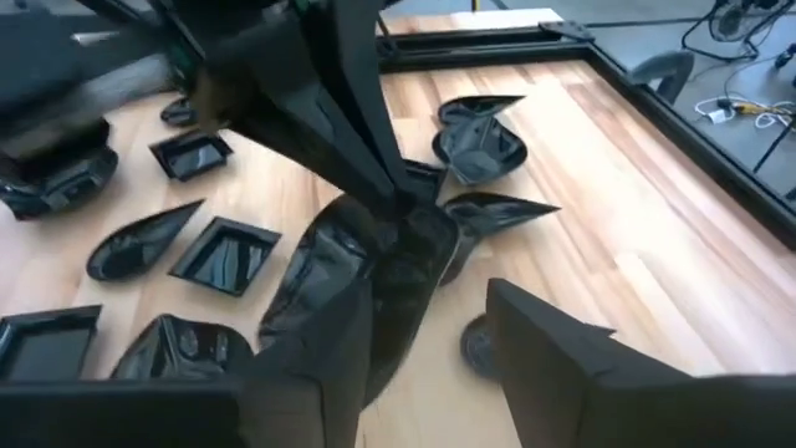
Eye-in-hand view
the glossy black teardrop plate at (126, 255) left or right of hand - left
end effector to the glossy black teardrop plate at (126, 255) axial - 7.3 inches
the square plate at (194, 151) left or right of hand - left
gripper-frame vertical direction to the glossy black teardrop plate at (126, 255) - down
